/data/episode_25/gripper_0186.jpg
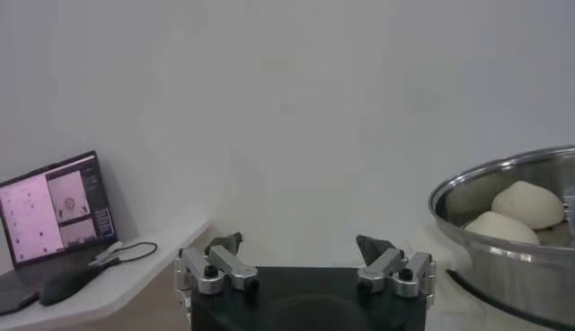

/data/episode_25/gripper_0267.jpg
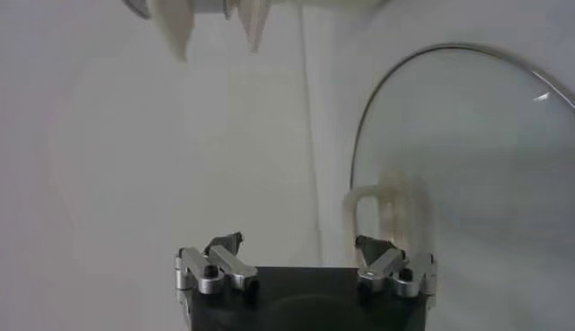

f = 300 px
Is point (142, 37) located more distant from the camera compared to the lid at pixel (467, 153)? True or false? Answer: true
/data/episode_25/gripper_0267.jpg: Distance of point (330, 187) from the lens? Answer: 0.481 m
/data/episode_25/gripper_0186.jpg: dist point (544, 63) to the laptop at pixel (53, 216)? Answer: 1.186 m
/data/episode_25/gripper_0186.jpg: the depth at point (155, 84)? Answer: 0.725 m
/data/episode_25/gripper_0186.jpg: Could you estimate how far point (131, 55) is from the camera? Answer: 0.722 m
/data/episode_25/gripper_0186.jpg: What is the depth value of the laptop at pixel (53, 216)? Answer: 0.778 m
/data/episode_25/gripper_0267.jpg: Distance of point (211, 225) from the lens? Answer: 0.545 m
